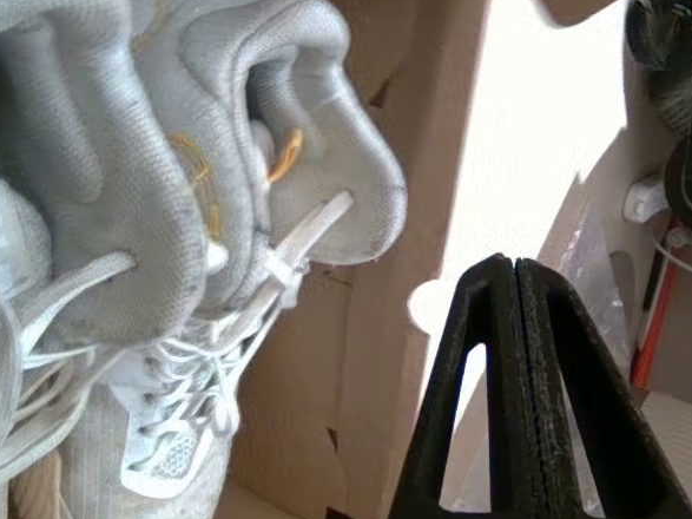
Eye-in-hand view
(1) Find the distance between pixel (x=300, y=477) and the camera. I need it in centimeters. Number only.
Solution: 33.6
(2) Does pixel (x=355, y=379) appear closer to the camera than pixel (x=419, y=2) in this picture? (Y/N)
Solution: N
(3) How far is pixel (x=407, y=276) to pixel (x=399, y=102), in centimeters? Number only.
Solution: 6.3
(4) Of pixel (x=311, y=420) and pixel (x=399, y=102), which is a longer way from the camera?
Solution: pixel (x=311, y=420)
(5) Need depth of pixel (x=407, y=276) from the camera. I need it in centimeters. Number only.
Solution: 28.5
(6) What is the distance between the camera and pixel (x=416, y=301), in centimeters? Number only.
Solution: 28.6
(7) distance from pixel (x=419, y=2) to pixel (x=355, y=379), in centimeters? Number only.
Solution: 14.3
